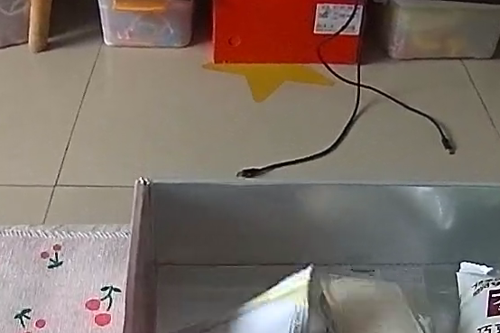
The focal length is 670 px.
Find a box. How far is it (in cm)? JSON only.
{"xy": [282, 23], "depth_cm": 94.4}
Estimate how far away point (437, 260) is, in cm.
27.2
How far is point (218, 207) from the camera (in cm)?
24.2
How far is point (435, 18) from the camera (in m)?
0.986
